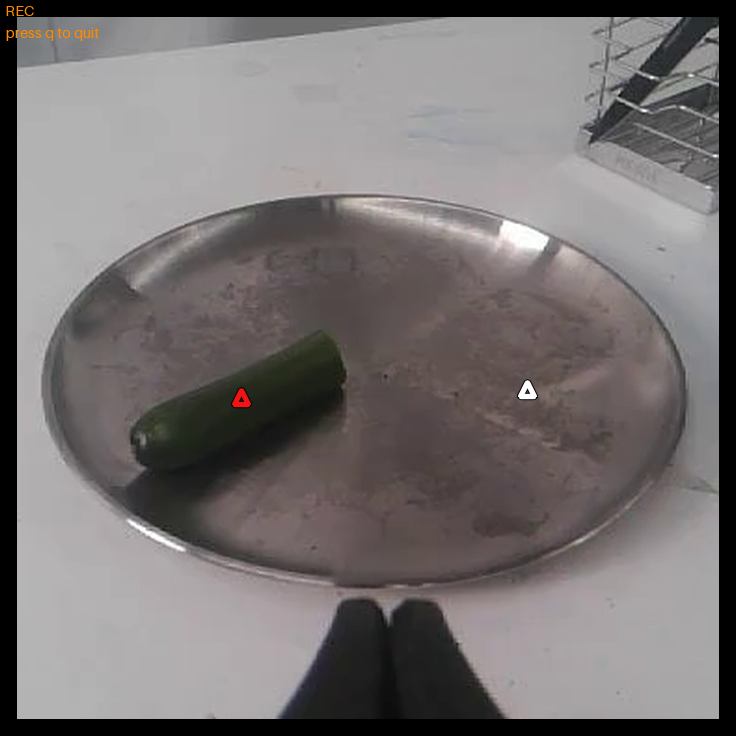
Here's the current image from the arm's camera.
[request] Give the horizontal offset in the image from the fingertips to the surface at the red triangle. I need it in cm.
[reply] 5.2 centimeters left.
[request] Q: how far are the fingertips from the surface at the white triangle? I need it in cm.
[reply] 27.5 centimeters.
